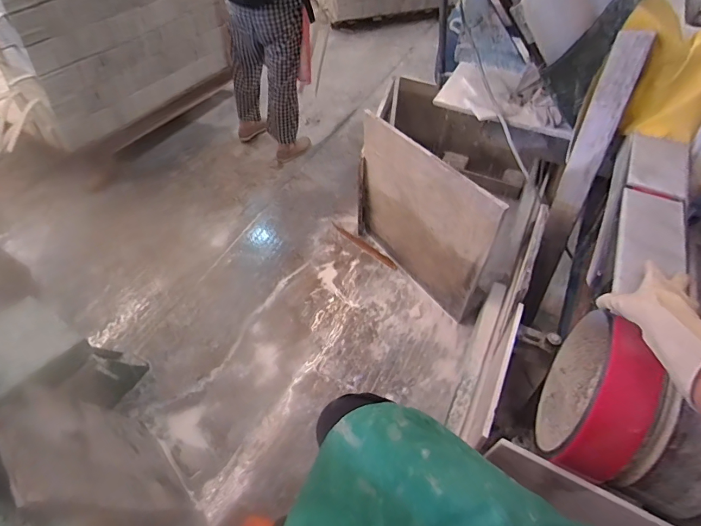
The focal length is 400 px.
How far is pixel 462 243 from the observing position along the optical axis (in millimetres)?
1185

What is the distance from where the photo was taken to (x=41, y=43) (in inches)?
53.16

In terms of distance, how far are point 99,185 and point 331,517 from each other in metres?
1.81

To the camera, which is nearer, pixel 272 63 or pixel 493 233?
pixel 493 233

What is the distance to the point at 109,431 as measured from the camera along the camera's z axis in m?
0.96

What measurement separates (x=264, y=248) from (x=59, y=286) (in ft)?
2.51

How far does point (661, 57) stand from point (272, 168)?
1.50 meters

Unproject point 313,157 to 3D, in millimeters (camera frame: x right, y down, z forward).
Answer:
(-187, -528, 1972)

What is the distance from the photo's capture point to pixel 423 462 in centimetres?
51.1

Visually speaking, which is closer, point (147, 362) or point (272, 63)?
point (147, 362)

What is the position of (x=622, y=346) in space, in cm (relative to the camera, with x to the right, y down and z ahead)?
(36.3, 11.1, 54.5)

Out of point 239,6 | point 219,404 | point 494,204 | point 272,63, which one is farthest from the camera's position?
point 272,63

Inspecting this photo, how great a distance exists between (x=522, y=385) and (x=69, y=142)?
1955mm

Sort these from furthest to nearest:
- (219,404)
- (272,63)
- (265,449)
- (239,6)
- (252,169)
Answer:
1. (252,169)
2. (272,63)
3. (239,6)
4. (219,404)
5. (265,449)

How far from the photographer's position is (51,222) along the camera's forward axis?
167.3 cm

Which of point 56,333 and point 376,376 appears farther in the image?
point 376,376

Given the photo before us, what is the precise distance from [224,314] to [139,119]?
99.7 cm

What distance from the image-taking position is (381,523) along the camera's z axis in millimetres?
528

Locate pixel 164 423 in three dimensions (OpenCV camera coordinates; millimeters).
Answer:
(-581, 499, 1232)

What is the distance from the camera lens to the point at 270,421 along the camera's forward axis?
3.970 ft

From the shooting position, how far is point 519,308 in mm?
875

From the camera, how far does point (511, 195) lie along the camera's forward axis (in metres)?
1.84

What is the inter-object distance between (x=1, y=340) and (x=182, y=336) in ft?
1.71
